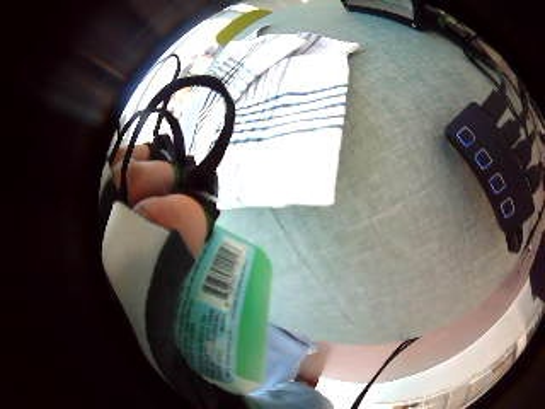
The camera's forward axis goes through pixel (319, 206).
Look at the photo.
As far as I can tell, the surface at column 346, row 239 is five inches from the camera.
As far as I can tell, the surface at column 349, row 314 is five inches from the camera.
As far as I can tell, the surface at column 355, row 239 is five inches from the camera.
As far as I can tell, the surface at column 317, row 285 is six inches from the camera.
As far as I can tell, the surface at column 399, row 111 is three inches from the camera.
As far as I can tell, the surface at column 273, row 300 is seven inches from the camera.
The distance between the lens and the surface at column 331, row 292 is five inches.
